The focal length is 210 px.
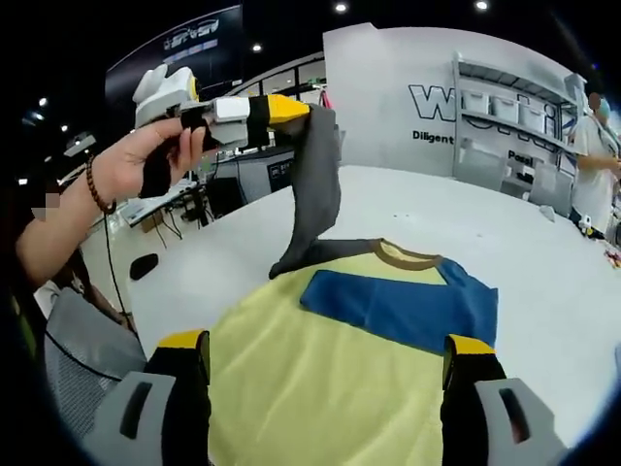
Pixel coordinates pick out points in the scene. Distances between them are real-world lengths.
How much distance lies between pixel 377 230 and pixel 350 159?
2.586 m

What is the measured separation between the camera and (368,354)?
20.5 cm

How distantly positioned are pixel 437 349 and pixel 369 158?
2784mm

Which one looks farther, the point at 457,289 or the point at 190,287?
the point at 190,287

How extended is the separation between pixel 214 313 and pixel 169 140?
0.249 meters

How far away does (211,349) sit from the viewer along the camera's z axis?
0.704 feet

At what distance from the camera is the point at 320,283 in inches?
12.12

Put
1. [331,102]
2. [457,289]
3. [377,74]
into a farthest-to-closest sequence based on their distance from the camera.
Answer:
[331,102]
[377,74]
[457,289]

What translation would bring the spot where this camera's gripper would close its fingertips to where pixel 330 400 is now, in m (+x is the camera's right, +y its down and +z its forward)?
(-0.003, 0.103, 0.034)

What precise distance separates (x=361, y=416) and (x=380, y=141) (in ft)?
9.278

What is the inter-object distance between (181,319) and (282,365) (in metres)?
0.191

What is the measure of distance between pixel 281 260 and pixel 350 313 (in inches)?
6.50

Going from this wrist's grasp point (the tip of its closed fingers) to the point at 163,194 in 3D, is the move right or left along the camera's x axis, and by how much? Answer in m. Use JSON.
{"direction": "left", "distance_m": 0.160}

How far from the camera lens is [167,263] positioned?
40.3cm

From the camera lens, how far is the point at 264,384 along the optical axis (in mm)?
179

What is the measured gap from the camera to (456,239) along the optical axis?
0.390 m

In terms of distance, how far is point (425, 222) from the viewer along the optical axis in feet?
1.521

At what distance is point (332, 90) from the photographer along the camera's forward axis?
7.497 ft

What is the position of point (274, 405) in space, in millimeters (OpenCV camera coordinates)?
(-49, 166, 158)

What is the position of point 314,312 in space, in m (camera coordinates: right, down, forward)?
(-0.009, 0.093, 0.267)

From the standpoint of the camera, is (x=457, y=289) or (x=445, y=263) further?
(x=445, y=263)

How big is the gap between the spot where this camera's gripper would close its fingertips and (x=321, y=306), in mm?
147

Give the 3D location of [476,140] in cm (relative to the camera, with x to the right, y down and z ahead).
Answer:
(186.4, -123.9, 170.1)

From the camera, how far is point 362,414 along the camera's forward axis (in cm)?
14.5

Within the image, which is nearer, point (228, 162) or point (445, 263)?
point (445, 263)

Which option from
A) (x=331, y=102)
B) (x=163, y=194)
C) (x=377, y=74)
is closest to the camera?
(x=163, y=194)

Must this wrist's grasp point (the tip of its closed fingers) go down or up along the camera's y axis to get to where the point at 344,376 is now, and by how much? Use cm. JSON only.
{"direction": "down", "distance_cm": 8.7}
